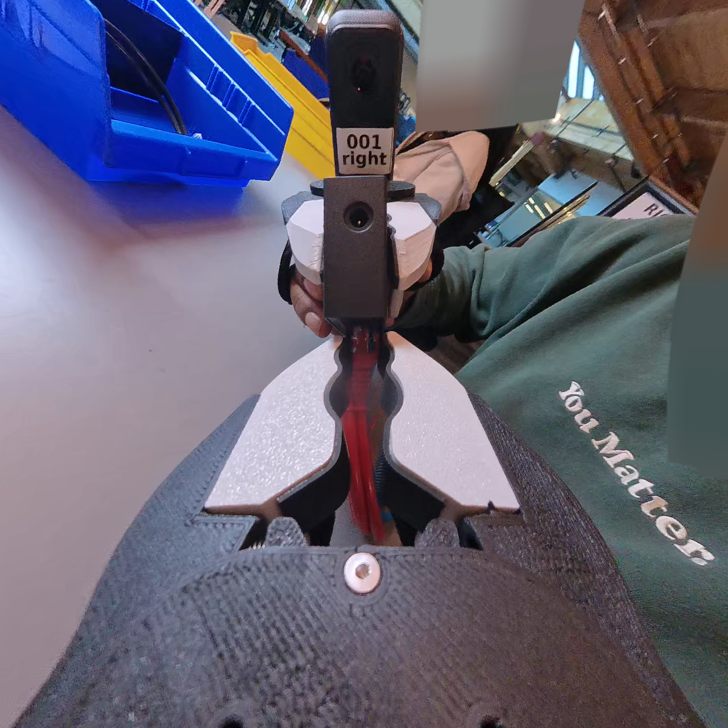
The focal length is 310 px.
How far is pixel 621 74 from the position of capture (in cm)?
377.0

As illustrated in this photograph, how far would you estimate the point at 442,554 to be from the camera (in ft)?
0.172

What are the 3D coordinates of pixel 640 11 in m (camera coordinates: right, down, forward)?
(2.972, -3.782, 3.281)

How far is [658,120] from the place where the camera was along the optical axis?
4.013 meters

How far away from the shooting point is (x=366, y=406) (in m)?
0.127

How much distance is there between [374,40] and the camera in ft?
0.553

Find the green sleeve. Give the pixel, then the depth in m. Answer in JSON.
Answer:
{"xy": [460, 292], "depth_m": 0.402}

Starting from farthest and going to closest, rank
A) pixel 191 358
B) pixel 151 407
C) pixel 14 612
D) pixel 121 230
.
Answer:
1. pixel 121 230
2. pixel 191 358
3. pixel 151 407
4. pixel 14 612

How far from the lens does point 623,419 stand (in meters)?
0.213

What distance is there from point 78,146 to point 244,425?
0.262 metres

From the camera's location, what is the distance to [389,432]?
81 millimetres

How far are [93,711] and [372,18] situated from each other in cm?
26.5

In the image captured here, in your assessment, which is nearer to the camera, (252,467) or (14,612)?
(252,467)

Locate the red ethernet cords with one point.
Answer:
(360, 433)

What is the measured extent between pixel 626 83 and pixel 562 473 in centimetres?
596.5

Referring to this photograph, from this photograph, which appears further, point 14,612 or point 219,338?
point 219,338

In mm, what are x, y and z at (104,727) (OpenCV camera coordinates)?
(-31, 43, 36)

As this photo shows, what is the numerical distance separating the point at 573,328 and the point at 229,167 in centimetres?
36.0

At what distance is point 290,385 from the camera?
98mm
